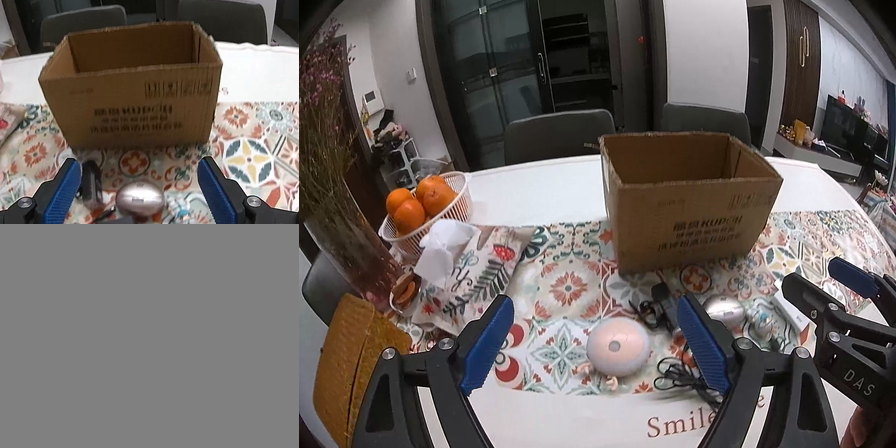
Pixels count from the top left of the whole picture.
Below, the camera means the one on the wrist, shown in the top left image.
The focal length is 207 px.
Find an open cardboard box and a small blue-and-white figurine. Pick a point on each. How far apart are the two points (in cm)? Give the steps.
Open cardboard box: pixel (135, 103), depth ≈ 26.1 cm
Small blue-and-white figurine: pixel (181, 210), depth ≈ 22.3 cm
Gap across the image ≈ 14.1 cm
Depth gap = 26.1 - 22.3 = 3.8 cm
Straight-line distance = √(gap across the image² + depth gap²) = √(14.1² + 3.8²) = 14.6 cm
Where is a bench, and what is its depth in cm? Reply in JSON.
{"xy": [285, 73], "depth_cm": 45.0}
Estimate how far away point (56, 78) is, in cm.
23.8
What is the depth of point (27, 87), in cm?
52.7
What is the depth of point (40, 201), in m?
0.076
